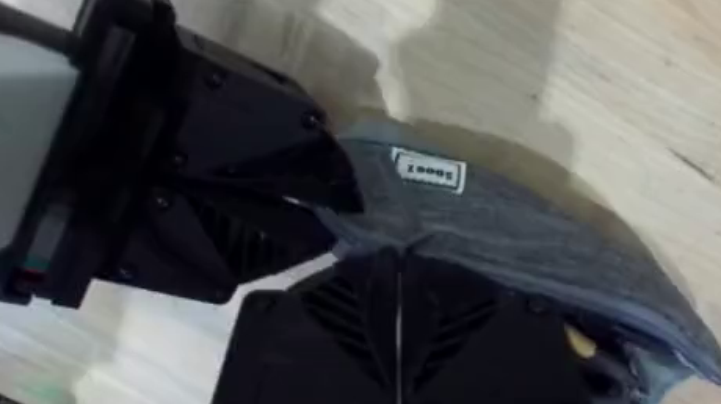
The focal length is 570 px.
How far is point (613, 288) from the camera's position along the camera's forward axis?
22.9 centimetres

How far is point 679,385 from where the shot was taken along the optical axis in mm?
343

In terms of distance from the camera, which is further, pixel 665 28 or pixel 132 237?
pixel 665 28

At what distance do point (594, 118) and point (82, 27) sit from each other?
0.782 ft

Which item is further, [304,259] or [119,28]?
[304,259]

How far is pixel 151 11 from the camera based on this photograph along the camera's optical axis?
16.1 cm

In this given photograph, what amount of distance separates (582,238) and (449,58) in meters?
0.113

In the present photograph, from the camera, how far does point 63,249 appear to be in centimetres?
17.6

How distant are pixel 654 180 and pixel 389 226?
15.8cm

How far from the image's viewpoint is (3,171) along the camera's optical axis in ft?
0.476

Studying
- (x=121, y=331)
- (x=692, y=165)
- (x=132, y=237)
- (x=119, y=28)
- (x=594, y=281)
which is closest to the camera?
(x=119, y=28)

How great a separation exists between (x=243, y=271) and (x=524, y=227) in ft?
0.397

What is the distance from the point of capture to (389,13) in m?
0.290

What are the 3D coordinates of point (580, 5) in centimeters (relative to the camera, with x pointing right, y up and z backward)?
(10.7, 9.6, -27.6)

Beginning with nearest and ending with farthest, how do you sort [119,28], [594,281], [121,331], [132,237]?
[119,28] < [132,237] < [594,281] < [121,331]

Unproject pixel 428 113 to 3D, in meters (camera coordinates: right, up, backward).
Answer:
(0.036, 0.047, -0.305)

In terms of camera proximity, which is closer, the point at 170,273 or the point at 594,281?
the point at 170,273

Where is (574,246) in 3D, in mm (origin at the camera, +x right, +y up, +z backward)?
(93, -19, -243)

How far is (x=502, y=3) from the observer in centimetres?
28.1

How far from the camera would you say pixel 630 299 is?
22.7cm

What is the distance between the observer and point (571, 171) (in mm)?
305

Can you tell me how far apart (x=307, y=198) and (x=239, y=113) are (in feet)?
0.166

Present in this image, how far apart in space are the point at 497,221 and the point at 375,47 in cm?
11.2
